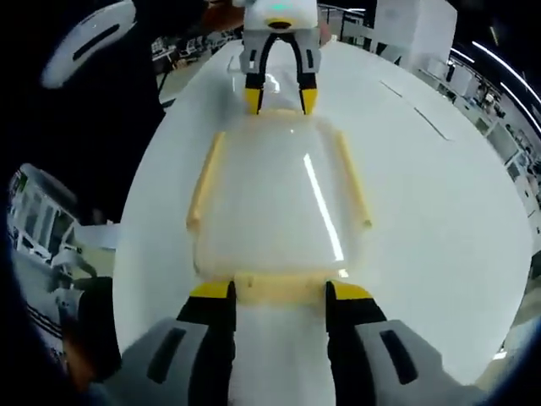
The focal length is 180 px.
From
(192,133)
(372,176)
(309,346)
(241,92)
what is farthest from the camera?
(241,92)

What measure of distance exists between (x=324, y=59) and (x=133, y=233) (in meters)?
0.757

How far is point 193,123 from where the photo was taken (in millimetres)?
237

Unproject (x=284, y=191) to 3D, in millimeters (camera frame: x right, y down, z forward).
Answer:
(4, -14, 165)

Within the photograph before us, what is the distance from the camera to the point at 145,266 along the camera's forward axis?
0.409 ft

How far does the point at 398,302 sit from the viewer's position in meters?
0.109

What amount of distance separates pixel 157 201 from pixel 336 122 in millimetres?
255

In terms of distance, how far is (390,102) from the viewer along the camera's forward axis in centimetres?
30.0

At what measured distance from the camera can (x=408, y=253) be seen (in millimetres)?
131

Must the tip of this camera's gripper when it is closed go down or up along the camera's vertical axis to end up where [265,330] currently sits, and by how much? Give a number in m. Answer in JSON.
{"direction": "down", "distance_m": 0.033}

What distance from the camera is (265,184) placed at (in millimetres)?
170

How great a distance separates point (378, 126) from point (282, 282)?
26.5 cm

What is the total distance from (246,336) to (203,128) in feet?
0.843

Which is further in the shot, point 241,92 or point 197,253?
point 241,92

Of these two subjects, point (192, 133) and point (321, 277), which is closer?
point (321, 277)

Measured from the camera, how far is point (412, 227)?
0.145 m

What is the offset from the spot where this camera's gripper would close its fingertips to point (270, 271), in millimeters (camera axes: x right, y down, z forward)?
(-19, -7, 0)

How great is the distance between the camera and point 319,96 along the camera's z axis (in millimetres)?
281

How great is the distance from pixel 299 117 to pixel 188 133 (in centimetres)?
16.5

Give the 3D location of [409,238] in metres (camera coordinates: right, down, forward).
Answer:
(0.125, 0.032, 0.138)

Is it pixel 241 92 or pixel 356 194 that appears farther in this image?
pixel 241 92

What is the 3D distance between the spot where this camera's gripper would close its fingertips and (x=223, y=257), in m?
0.059

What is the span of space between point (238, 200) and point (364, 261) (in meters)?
0.123

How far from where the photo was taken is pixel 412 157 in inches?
7.85

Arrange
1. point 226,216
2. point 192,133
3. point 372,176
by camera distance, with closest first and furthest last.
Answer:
point 226,216
point 372,176
point 192,133

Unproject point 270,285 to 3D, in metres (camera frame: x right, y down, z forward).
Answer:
(-0.007, 0.059, 0.123)

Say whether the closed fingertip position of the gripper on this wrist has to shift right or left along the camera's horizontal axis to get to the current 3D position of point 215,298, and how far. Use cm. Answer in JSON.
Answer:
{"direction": "left", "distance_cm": 4.5}
